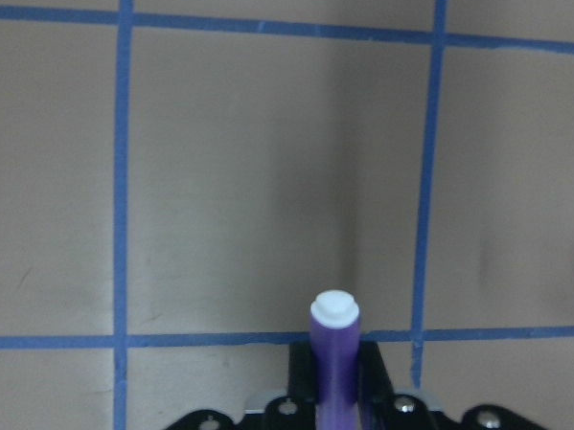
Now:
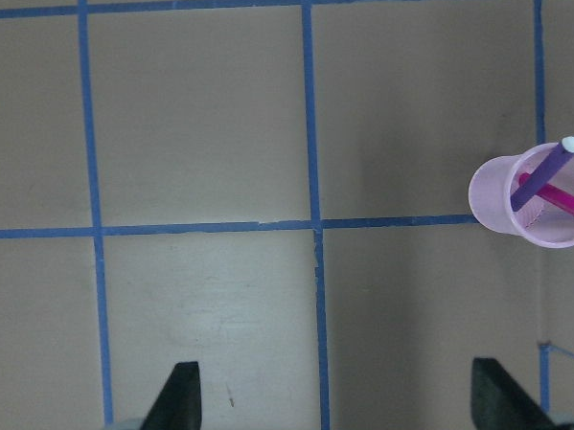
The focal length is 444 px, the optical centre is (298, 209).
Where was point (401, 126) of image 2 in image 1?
[532, 217]
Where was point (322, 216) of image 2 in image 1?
[425, 326]
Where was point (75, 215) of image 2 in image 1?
[89, 317]
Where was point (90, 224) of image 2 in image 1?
[110, 331]
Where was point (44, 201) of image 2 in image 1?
[41, 297]
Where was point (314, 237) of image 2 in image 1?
[412, 352]
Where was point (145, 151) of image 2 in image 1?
[196, 232]
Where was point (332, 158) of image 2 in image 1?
[444, 253]
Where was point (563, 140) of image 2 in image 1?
out of view
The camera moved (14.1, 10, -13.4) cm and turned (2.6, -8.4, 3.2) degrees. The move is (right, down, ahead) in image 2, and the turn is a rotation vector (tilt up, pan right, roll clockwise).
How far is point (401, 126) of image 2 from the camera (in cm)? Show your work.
Same point in image 1: (532, 217)
Lens distortion: small
Without the rotation = (532, 217) rotated by (-2.6, 8.4, -3.2) degrees = (624, 223)
Parallax in x = 624 - 401 = 223 px
Pixels from centre = 624 - 298 = 326 px
Depth = (focal length * move right - pixels from centre * move ahead) / parallax = (444 * 14.1 - 326 * (-13.4)) / 223 = (6260.4 - (-4368.4)) / 223 = 10628.8 / 223 = 47.7 cm
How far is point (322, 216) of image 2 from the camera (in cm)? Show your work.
Same point in image 1: (425, 326)
Lens distortion: small
Without the rotation = (425, 326) rotated by (-2.6, 8.4, -3.2) degrees = (509, 345)
Parallax in x = 509 - 322 = 187 px
Pixels from centre = 509 - 298 = 211 px
Depth = (focal length * move right - pixels from centre * move ahead) / parallax = (444 * 14.1 - 211 * (-13.4)) / 187 = (6260.4 - (-2827.4)) / 187 = 9087.8 / 187 = 48.6 cm
